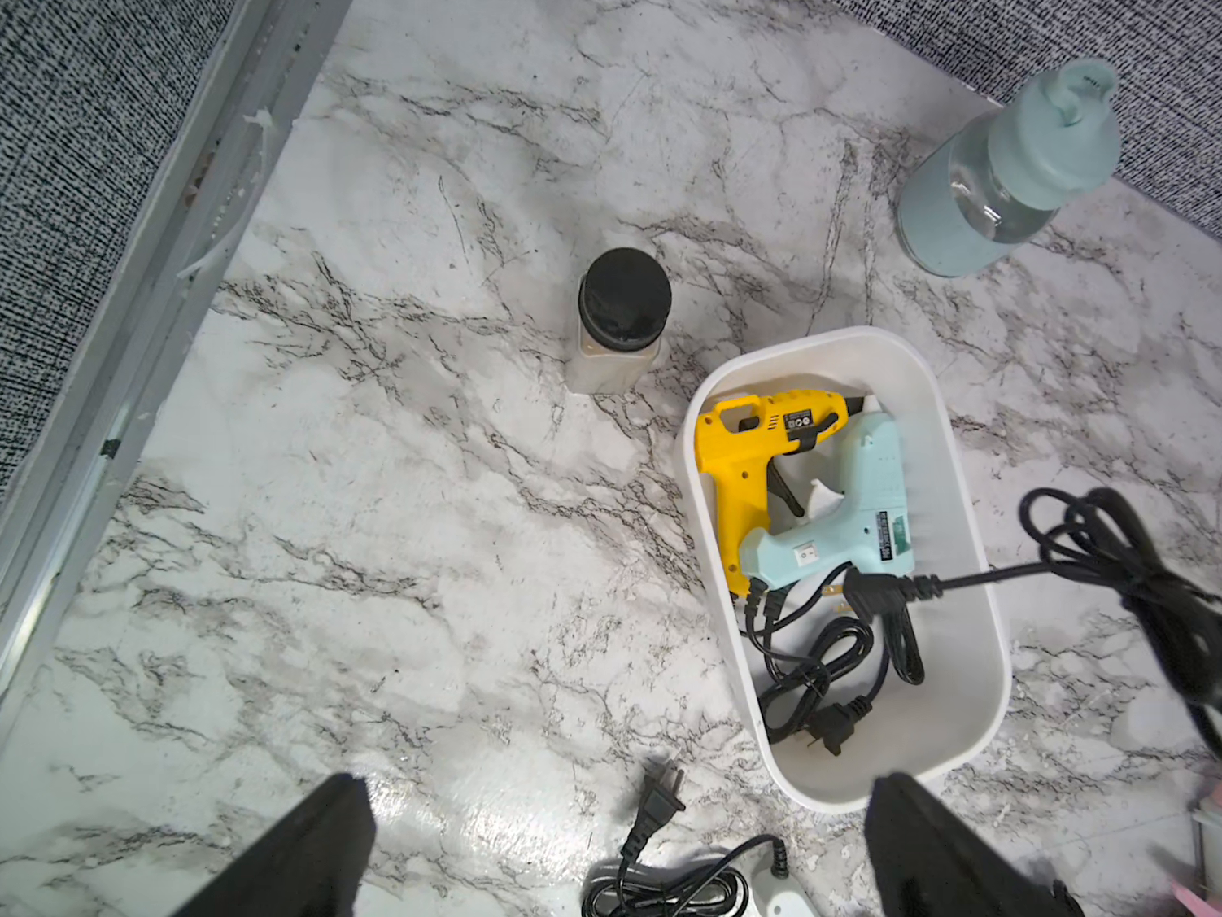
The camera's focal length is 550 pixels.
If a card slides sideways across the lens and the yellow glue gun located at (x=748, y=449) is still visible after the teal bottle located at (x=1011, y=169) is hidden, which side did the card come from, right or left?
right

A cursor meant for the teal bottle located at (x=1011, y=169) was placed on the black-lidded jar located at (x=623, y=316) by mistake. Which direction, as seen in this photo, corrects it: left or right?
right

If the black-lidded jar located at (x=623, y=316) were pushed directly away from the plug located at (x=878, y=582), would it move to the left or right in the image?
left

